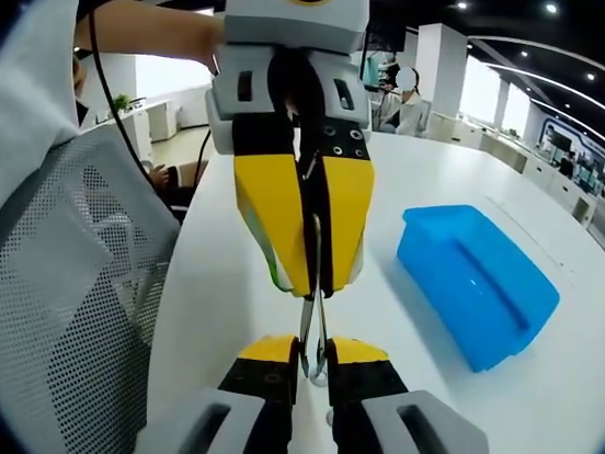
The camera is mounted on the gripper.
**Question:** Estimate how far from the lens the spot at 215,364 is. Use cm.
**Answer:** 13.4 centimeters

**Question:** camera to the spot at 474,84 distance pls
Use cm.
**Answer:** 321.3 centimeters

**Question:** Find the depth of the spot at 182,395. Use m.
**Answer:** 0.109 meters

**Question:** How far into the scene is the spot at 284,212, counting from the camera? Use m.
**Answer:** 0.075 meters

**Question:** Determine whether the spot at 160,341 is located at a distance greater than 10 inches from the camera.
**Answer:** No

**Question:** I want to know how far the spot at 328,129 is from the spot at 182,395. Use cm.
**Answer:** 17.9 centimeters

